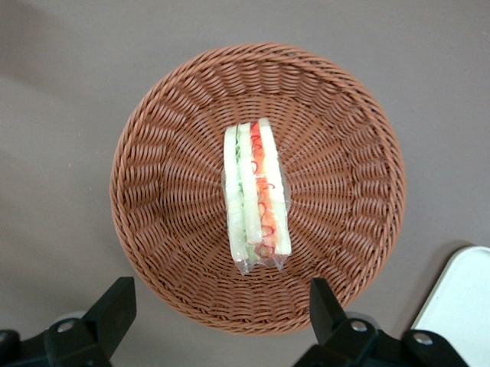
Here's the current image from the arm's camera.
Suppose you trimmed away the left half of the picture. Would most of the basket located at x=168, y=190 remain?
no
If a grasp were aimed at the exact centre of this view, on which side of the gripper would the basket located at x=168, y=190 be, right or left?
left
